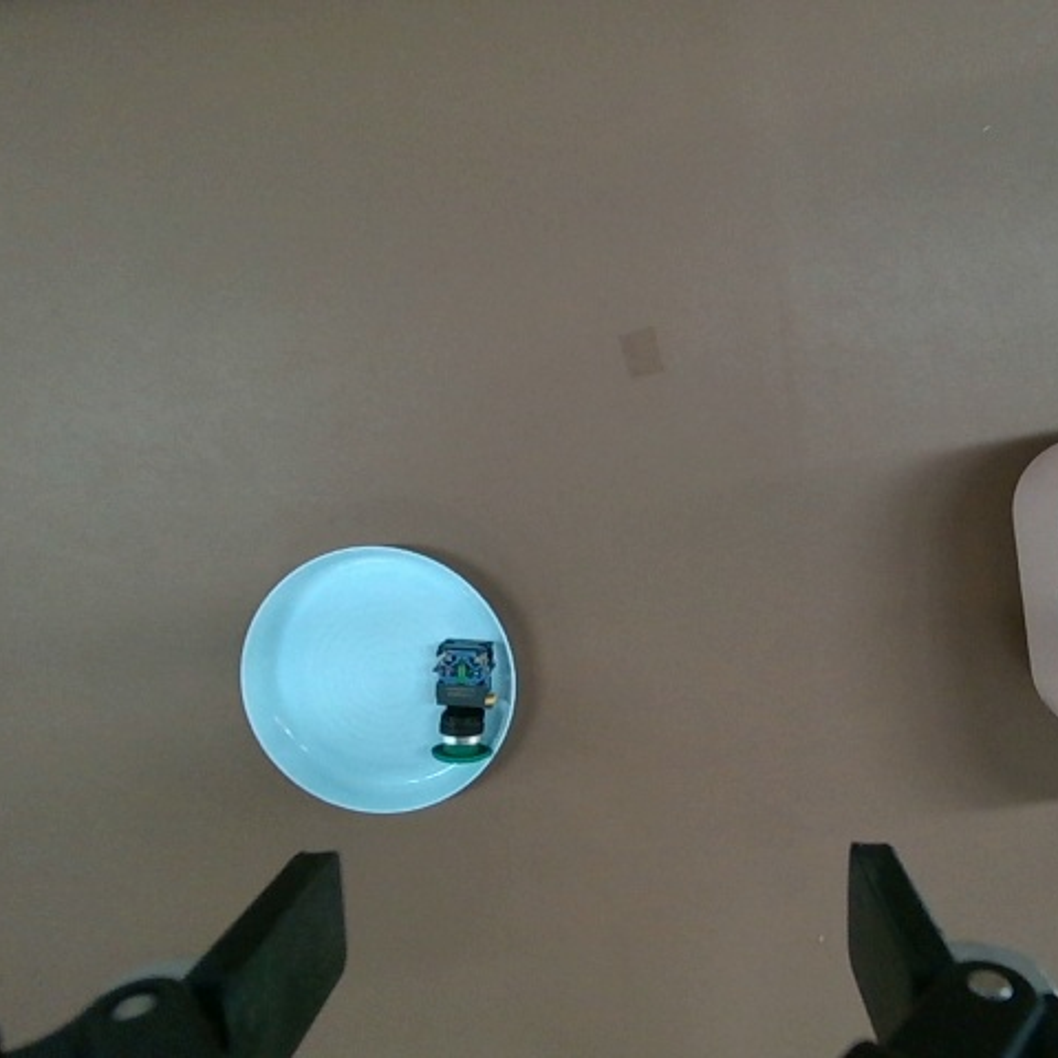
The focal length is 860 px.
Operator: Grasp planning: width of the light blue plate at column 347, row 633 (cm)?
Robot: 18.4 cm or so.
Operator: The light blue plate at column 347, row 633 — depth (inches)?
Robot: Somewhere near 22.9 in.
